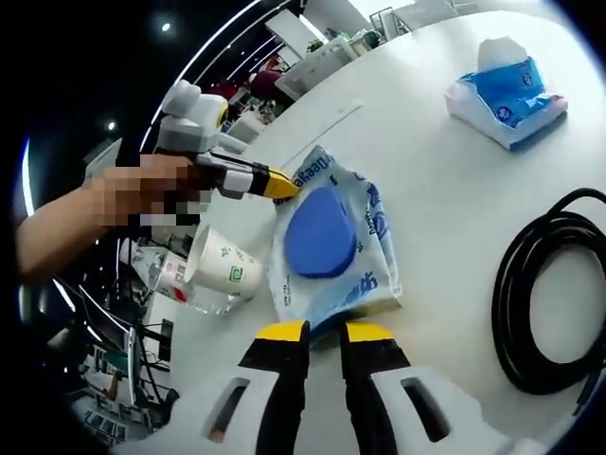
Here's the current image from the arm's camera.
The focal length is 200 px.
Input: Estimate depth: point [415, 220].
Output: 0.152 m.
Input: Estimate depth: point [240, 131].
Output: 2.142 m.
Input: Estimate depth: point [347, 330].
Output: 0.093 m.
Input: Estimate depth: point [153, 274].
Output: 0.193 m.
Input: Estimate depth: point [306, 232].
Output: 0.204 m.
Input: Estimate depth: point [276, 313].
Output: 0.204 m.
